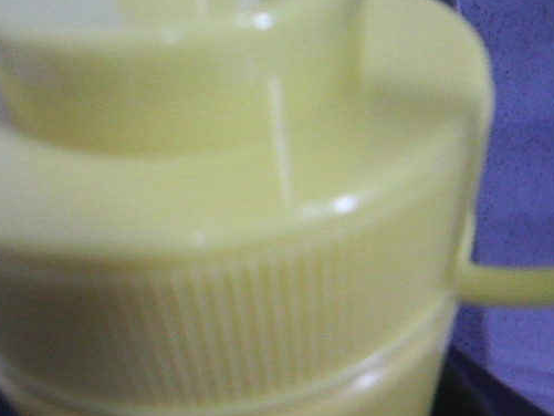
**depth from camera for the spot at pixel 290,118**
0.080 metres

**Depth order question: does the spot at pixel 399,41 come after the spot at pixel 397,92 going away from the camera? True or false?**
True

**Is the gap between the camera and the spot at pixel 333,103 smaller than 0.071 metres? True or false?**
False

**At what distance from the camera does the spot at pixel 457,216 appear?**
0.171 metres

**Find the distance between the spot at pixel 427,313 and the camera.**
0.083 metres

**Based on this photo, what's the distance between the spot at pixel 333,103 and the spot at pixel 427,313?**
0.037 metres

